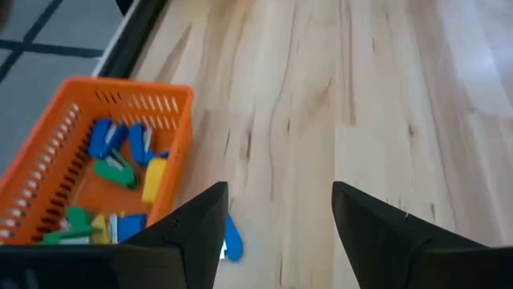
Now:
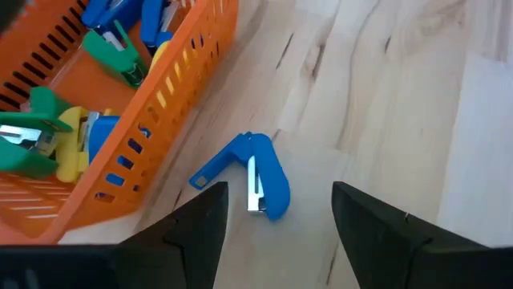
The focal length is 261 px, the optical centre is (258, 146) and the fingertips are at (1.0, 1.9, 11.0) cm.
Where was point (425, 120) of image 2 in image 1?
[318, 172]
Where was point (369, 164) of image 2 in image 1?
[291, 207]
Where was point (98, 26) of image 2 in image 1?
[101, 155]
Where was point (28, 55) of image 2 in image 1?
[57, 186]
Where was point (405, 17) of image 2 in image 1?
[296, 106]
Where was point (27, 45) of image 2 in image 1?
[57, 180]
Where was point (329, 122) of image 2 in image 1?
[263, 185]
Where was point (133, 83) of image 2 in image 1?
[133, 188]
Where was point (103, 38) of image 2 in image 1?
[106, 163]
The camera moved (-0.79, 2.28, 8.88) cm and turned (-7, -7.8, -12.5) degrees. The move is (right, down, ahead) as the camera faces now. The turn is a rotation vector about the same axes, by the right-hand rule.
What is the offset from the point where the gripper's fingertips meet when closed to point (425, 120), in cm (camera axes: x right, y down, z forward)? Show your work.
Same point in image 1: (318, 172)
Lens distortion: small
Without the rotation = (318, 172) rotated by (7, 7.8, 12.5) degrees = (352, 157)
Parallax in x = 352 - 425 = -73 px
Pixels from centre = 352 - 258 = 94 px
Depth = (focal length × move right - pixels from centre × move ahead) / parallax = (261 × (-0.79) - 94 × 8.88) / (-73) = (-206.19 - 834.72) / (-73) = -1040.91 / (-73) = 14.3 cm
Right of the camera = (x - centre x) × depth / focal length = (425 - 258) × 14.3 / 261 = 9.1 cm
Down from the camera = (y - centre y) × depth / focal length = (120 - 146) × 14.3 / 261 = -1.4 cm
Offset = (right, down, depth) - fingertips = (9.1, -1.4, 14.3) - (1.0, 1.9, 11.0) = (8.1, -3.3, 3.3) cm
Would the fingertips close on that exact spot? no
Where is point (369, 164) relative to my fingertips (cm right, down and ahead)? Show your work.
Same point in image 1: (291, 207)
Lens distortion: small
Without the rotation = (291, 207) rotated by (7, 7.8, 12.5) degrees = (316, 185)
Parallax in x = 316 - 369 = -53 px
Pixels from centre = 316 - 258 = 58 px
Depth = (focal length × move right - pixels from centre × move ahead) / parallax = (261 × (-0.79) - 58 × 8.88) / (-53) = (-206.19 - 515.04) / (-53) = -721.23 / (-53) = 13.6 cm
Right of the camera = (x - centre x) × depth / focal length = (369 - 258) × 13.6 / 261 = 5.8 cm
Down from the camera = (y - centre y) × depth / focal length = (164 - 146) × 13.6 / 261 = 0.9 cm
Offset = (right, down, depth) - fingertips = (5.8, 0.9, 13.6) - (1.0, 1.9, 11.0) = (4.8, -1.0, 2.6) cm
Would the fingertips close on that exact spot? no
